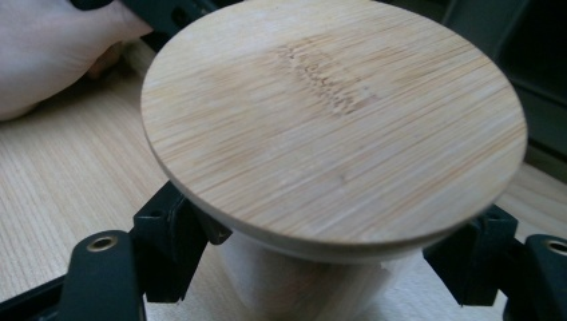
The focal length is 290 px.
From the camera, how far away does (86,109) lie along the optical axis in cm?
18.4

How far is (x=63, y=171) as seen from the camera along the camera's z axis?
154 millimetres

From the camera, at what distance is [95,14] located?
0.150 m

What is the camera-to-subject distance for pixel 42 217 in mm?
137

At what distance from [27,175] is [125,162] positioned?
49 mm

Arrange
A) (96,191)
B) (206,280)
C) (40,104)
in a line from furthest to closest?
(40,104) → (96,191) → (206,280)

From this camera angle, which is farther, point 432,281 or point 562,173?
point 562,173

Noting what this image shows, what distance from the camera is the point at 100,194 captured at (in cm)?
14.5

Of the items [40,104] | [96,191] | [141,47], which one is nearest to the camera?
[96,191]

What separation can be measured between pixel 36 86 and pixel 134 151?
6.1cm

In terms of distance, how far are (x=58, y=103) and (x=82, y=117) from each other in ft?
0.081

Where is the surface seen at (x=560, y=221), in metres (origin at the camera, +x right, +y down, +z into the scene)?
(0.131, 0.028, 0.136)

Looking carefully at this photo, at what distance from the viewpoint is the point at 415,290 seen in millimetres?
117

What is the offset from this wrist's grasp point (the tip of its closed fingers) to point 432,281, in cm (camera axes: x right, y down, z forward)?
(5.3, 4.2, 0.7)

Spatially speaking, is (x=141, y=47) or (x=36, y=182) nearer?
(x=36, y=182)

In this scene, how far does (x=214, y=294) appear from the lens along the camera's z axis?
11.6 cm

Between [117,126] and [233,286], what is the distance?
0.405 ft

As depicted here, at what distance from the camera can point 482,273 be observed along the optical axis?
6.6 centimetres

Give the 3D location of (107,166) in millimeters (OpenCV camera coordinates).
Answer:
(-94, 3, 156)

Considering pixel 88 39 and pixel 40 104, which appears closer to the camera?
pixel 88 39

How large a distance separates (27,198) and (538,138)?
269 millimetres

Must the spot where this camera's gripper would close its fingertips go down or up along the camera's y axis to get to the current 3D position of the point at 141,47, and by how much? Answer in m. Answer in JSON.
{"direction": "up", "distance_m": 0.099}

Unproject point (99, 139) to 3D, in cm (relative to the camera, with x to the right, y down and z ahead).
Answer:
(-10.6, -1.3, 16.8)

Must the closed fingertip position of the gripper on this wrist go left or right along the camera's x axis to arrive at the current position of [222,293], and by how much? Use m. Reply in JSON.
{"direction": "left", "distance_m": 0.033}

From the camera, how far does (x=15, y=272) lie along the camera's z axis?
0.399 feet

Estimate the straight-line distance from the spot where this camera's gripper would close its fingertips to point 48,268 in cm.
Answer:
11.5

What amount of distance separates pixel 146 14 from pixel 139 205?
0.096m
